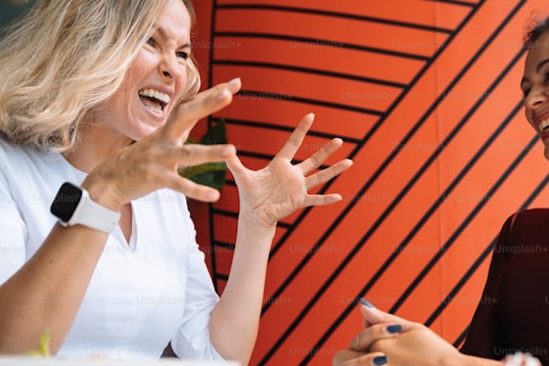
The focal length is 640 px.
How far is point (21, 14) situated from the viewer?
1.74 meters

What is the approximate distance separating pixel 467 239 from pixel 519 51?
823 millimetres

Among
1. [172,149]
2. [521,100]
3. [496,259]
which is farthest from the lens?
[521,100]

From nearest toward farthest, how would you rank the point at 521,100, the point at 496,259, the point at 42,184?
the point at 42,184 → the point at 496,259 → the point at 521,100

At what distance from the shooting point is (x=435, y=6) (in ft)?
9.02

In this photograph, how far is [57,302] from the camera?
3.53ft

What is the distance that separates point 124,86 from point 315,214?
122 cm

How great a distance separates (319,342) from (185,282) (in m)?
1.10

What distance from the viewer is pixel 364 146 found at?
2.69m

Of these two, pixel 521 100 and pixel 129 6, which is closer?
pixel 129 6

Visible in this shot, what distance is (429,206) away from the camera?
8.49 ft

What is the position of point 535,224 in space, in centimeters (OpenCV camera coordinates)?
(73, 12, 174)

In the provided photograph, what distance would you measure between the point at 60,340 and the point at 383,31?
6.77ft

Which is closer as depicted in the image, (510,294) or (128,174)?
(128,174)

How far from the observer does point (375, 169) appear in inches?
104

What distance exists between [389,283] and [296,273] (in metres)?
0.38

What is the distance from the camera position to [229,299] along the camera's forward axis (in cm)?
154

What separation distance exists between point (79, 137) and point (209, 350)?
2.04 ft

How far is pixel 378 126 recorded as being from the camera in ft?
8.82

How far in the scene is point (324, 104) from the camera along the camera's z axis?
274 centimetres

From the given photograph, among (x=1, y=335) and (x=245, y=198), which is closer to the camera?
(x=1, y=335)

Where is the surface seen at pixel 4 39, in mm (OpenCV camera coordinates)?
(-684, -364, 1704)

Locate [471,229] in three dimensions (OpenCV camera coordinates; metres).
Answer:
(0.80, 0.19, 2.54)
